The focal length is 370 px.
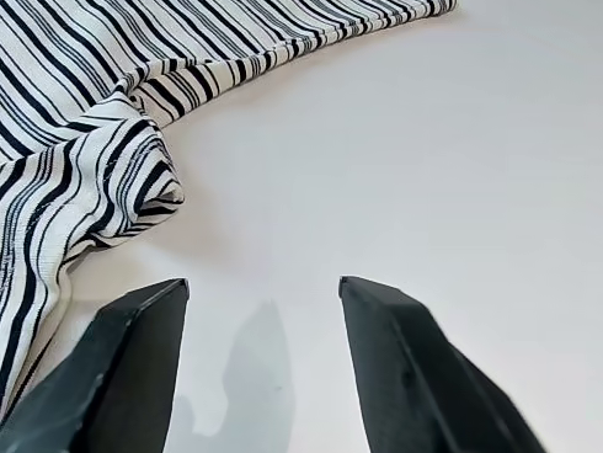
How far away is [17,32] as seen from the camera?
0.631 feet

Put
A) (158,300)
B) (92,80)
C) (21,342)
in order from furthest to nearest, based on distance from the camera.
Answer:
1. (92,80)
2. (21,342)
3. (158,300)

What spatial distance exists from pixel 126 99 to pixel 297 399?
15.1cm

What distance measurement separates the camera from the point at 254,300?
0.142 meters

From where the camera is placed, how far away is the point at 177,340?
95 millimetres

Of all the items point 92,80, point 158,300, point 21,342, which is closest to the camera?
point 158,300

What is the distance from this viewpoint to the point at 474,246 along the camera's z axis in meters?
0.176

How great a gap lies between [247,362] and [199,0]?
0.714 ft

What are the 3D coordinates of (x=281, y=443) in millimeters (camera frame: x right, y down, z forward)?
(-7, 72, 117)

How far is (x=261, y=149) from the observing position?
0.182 metres

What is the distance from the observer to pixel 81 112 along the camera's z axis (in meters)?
0.172

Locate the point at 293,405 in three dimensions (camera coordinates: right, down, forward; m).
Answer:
(-0.003, 0.062, 0.124)

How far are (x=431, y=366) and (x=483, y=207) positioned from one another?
5.87 inches

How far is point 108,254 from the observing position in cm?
14.1

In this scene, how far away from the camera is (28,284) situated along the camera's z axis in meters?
0.123

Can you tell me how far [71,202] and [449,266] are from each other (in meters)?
0.158

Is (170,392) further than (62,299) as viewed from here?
No

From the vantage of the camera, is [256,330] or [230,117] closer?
[256,330]

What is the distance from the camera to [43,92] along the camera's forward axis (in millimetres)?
175

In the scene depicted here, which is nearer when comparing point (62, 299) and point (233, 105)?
point (62, 299)

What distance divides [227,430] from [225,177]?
0.105 metres

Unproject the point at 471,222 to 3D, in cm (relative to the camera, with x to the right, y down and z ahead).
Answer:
(7.9, -0.1, 18.4)

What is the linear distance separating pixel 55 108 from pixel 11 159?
0.111ft
